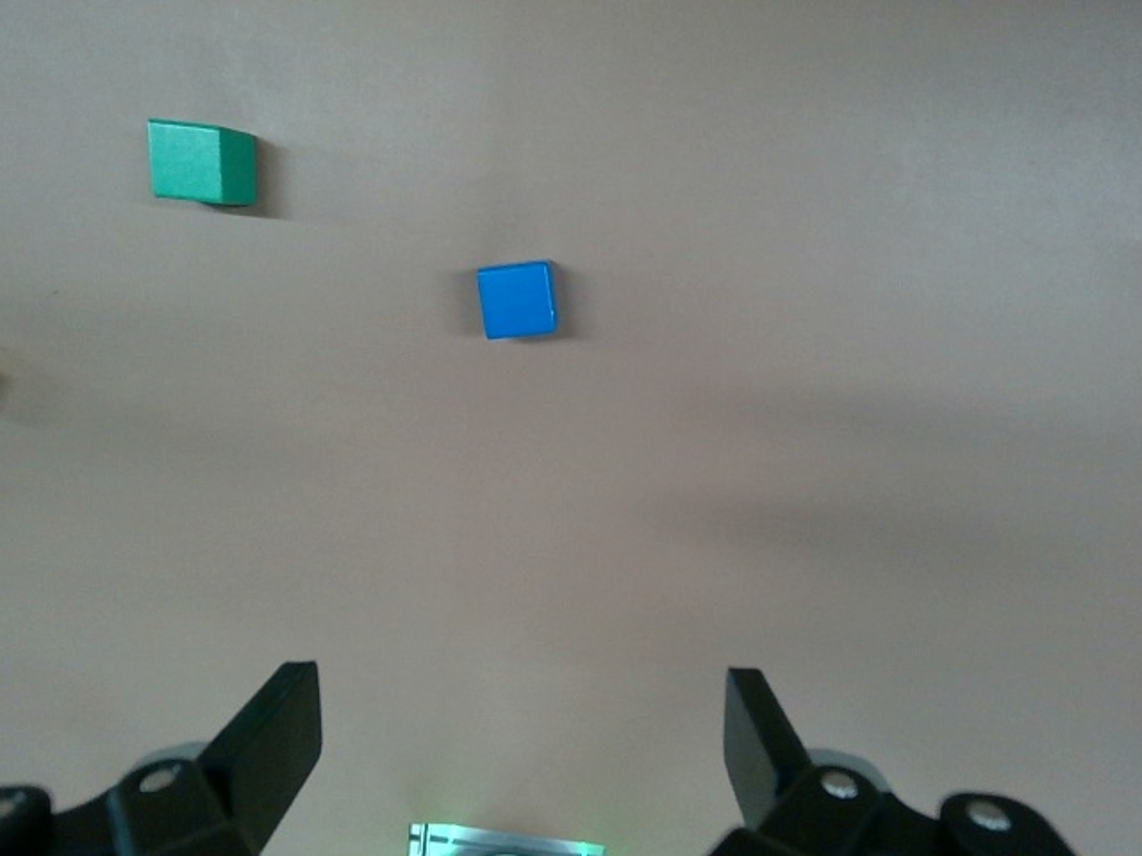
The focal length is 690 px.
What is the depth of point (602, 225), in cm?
51.2
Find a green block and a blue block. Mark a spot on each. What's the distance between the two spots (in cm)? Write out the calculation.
Green block: at (200, 161), depth ≈ 45.2 cm
Blue block: at (518, 293), depth ≈ 47.9 cm
Offset in the image plane ≈ 22.4 cm
Depth offset = 47.9 - 45.2 = 2.7 cm
Total distance = √(offset in the image plane² + depth offset²) = √(22.4² + 2.7²) = 22.6 cm
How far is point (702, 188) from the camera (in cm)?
50.3
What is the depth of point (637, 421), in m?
0.55
